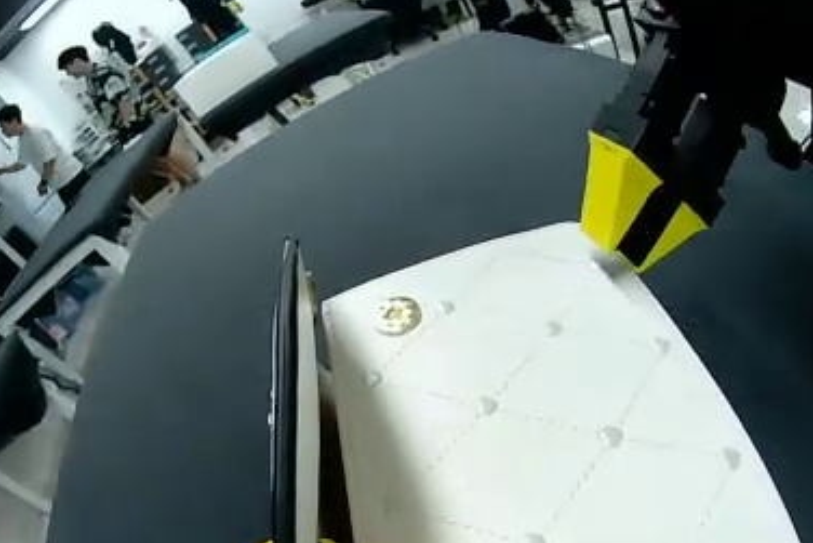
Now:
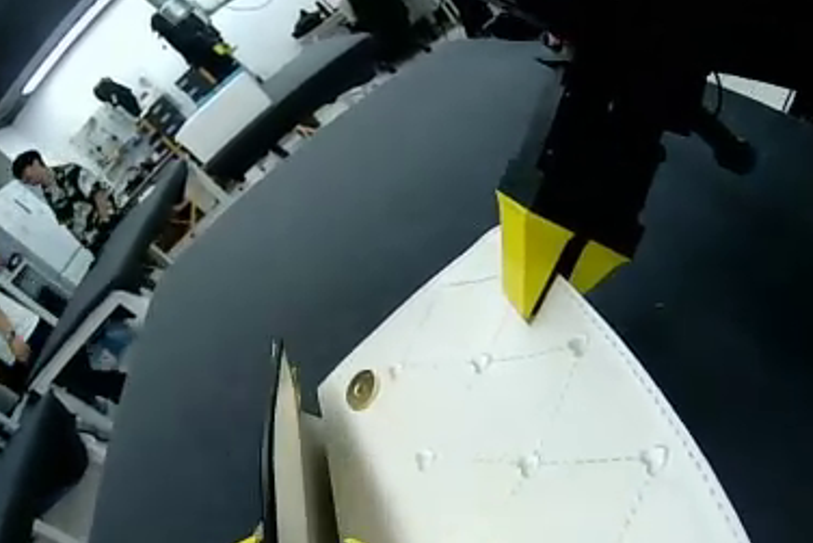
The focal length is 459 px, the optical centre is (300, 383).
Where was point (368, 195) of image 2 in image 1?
[390, 166]
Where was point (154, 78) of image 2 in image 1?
[154, 29]
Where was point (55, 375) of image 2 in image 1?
[19, 317]
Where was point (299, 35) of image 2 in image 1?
[308, 5]
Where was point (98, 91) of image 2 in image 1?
[96, 35]
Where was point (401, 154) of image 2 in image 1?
[426, 131]
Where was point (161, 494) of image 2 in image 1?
[140, 453]
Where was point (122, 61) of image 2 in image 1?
[124, 8]
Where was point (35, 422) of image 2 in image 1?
out of view
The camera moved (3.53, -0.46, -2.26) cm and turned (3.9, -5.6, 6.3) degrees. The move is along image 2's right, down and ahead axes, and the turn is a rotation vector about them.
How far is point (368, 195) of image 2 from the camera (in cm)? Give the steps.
In image 1: (390, 166)
Lens distortion: too large to triangulate
Estimated depth ≈ 42.2 cm
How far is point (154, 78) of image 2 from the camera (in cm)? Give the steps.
In image 1: (154, 29)
Lens distortion: too large to triangulate
Estimated depth ≈ 407.1 cm
